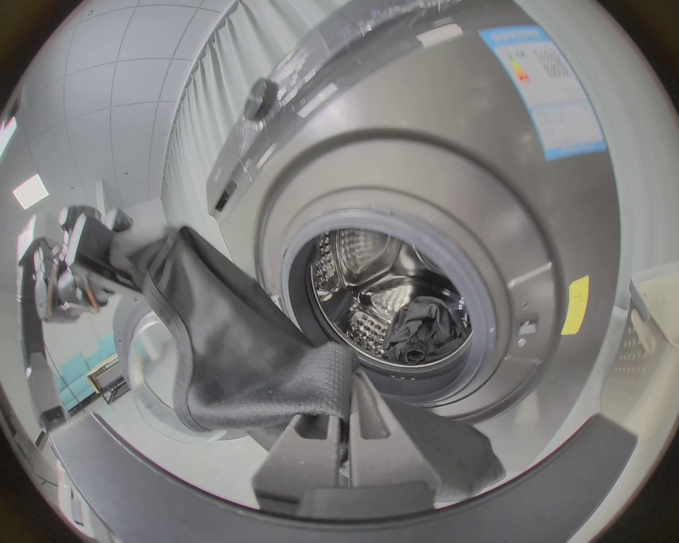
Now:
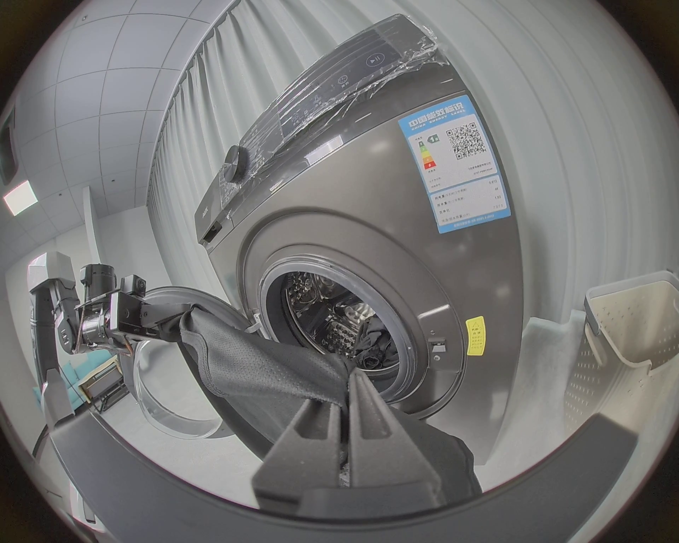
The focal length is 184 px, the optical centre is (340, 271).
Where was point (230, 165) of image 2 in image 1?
[253, 100]
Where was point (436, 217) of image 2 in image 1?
[541, 137]
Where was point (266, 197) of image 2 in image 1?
[298, 128]
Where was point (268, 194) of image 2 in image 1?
[302, 124]
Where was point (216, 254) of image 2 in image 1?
[229, 224]
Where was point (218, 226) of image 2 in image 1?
[232, 186]
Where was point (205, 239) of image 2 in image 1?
[216, 208]
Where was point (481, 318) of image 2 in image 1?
[586, 279]
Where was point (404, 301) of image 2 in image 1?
[493, 260]
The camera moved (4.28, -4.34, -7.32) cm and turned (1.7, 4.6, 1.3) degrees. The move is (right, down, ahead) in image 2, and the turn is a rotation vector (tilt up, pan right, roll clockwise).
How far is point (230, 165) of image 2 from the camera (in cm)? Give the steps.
In image 1: (253, 100)
Lens distortion: too large to triangulate
Depth by eye ~ 24.1 cm
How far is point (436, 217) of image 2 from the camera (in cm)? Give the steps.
In image 1: (541, 137)
Lens distortion: too large to triangulate
Depth by eye ~ 15.3 cm
